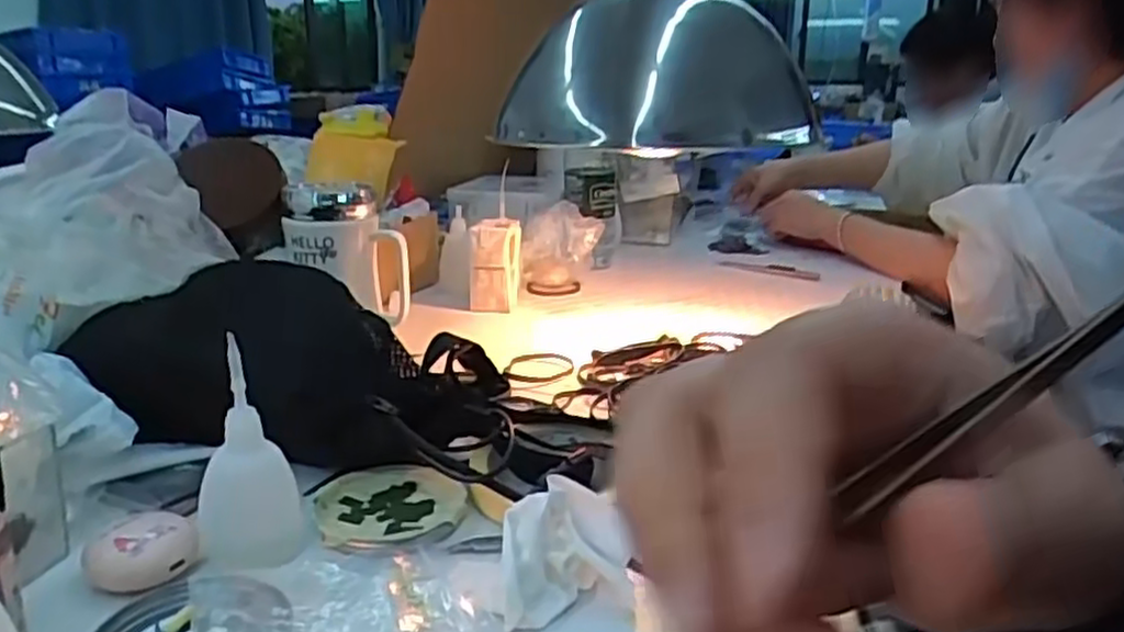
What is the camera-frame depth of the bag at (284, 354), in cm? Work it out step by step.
Edges: (60, 344), (436, 397)
Physical size across the view ≈ 23.8 cm
Apparent size = √((436 − 60)² + (397 − 344)²) = 380 px
Focal length ≈ 820 px
Distance from the camera = focal length × physical size / apparent size = 820 × 23.8 / 380 = 51.4 cm
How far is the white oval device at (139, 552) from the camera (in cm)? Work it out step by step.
Edges: (83, 571), (198, 533)
Physical size across the view ≈ 5.7 cm
Apparent size = √((198 − 83)² + (571 − 533)²) = 121 px
Distance from the camera = focal length × physical size / apparent size = 820 × 5.7 / 121 = 38.6 cm
